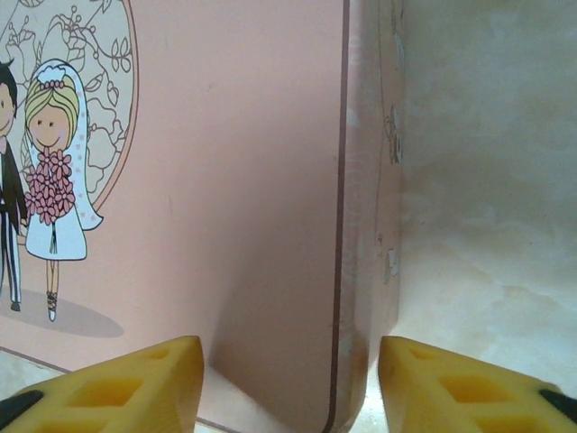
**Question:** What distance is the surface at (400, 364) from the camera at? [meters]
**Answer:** 0.08 m

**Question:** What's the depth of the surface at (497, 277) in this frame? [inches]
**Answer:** 6 in

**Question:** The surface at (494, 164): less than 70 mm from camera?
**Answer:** no

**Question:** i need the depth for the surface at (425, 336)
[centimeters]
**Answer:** 15 cm

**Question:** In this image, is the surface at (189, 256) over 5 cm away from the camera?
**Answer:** yes

